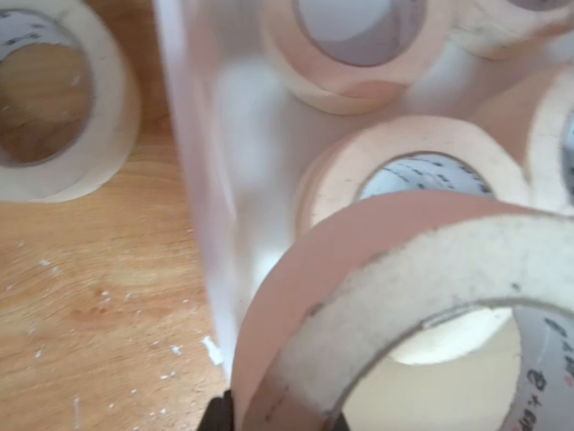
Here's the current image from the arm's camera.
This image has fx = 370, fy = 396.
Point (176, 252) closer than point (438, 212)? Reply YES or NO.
NO

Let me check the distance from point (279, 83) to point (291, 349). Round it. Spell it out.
eight inches

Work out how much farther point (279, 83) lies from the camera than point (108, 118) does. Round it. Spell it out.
two inches

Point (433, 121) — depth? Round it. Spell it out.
seven inches

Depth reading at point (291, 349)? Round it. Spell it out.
three inches

